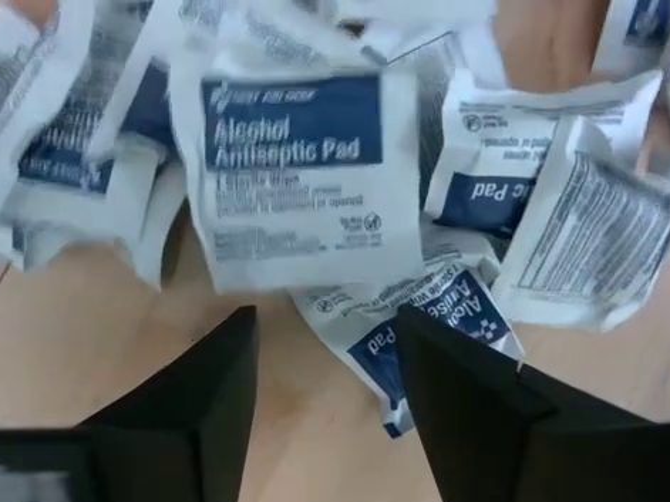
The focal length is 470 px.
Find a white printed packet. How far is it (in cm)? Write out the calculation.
Position in the image: (606, 215)
Endpoints: (560, 326), (626, 167)
Span in pixels = √((626 - 560)² + (326 - 167)²) = 172 px
Actual span ≈ 3.8 cm
Depth = focal length × actual span / span in pixels = 470 × 3.8 / 172 = 10.4 cm
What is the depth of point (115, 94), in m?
0.099
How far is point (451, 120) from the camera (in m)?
0.098
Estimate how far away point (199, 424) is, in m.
0.061
